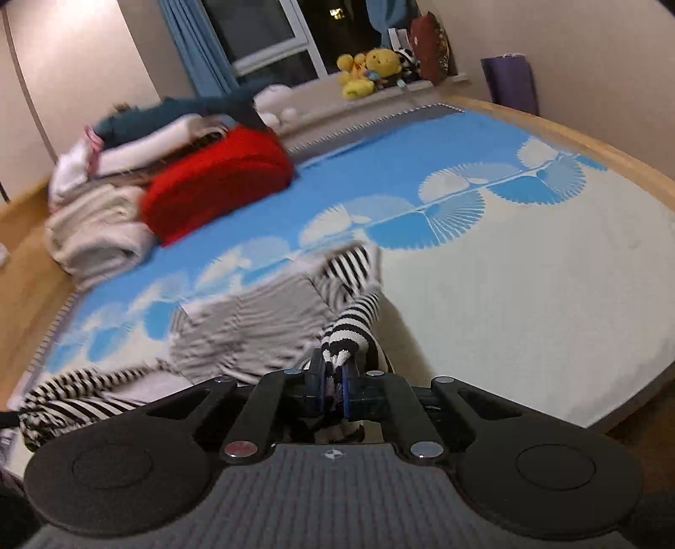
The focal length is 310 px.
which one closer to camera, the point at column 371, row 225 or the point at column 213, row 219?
Comparing the point at column 371, row 225 and the point at column 213, row 219, the smaller distance from the camera belongs to the point at column 371, row 225.
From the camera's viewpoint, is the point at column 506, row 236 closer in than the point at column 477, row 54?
Yes.
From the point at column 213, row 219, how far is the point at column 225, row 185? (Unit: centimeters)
Measured point to point, the point at column 213, row 219 and the point at column 225, row 185 are 16.1 centimetres apart.
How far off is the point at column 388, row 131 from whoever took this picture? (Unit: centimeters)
The z-distance from the camera to the point at column 388, row 131 is 120.3 centimetres.
